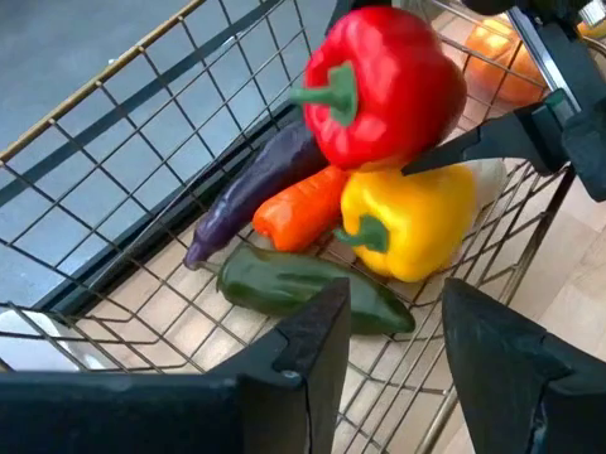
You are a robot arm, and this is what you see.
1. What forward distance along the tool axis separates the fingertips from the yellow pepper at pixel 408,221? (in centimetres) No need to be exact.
12cm or so.
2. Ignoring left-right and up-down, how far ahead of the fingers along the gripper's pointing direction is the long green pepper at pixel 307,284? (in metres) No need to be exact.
0.13m forward.
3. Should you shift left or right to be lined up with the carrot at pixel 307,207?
For the carrot at pixel 307,207, it's left.
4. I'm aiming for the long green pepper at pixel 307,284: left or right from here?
For the long green pepper at pixel 307,284, it's left.
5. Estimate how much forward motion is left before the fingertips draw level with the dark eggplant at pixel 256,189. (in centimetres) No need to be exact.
The dark eggplant at pixel 256,189 is 18cm ahead.
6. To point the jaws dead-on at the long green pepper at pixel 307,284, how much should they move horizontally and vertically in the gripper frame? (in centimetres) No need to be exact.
The in-plane displacement from the gripper axis to the long green pepper at pixel 307,284 amounts to 4cm left and 6cm down.
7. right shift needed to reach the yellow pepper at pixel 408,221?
Yes.
